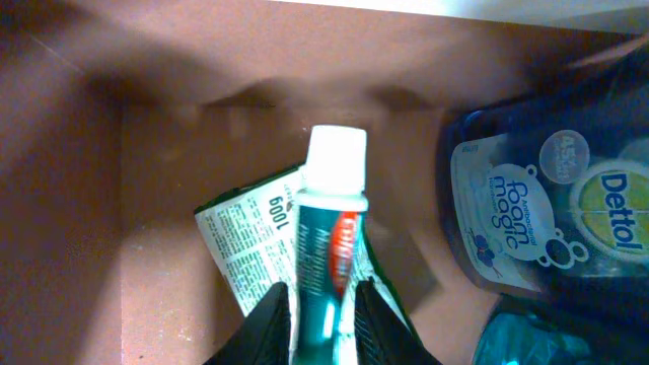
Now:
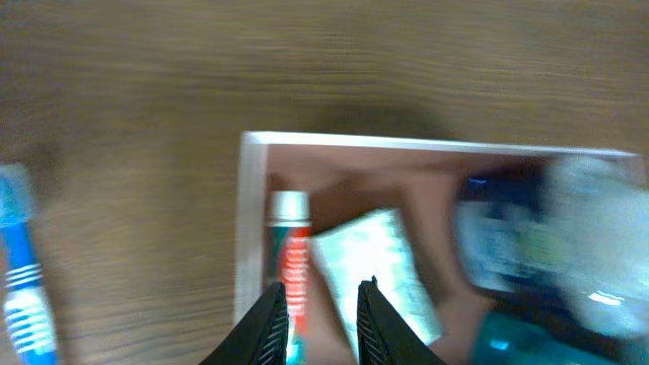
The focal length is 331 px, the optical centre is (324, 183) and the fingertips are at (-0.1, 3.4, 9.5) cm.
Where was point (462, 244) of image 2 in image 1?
[456, 210]
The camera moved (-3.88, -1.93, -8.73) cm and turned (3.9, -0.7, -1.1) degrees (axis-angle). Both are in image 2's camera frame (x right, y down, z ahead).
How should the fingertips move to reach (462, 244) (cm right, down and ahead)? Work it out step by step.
Same point in image 1: (456, 210)
Lens distortion: small
Without the rotation = (456, 210) rotated by (-3.9, 0.7, 1.1) degrees = (461, 236)
Shift in y = 236 - 244 = -8 px, too small to triangulate
Depth by eye: about 23.1 cm
Right of the camera = (x - centre x) * depth / focal length = (462 - 324) * 23.1 / 331 = 9.6 cm
Down from the camera = (y - centre y) * depth / focal length = (244 - 183) * 23.1 / 331 = 4.3 cm
Offset = (right, down, depth) - fingertips = (9.6, 4.3, 23.1) - (-0.1, 3.4, 9.5) = (9.7, 0.9, 13.6) cm
Would the fingertips close on that exact spot? no
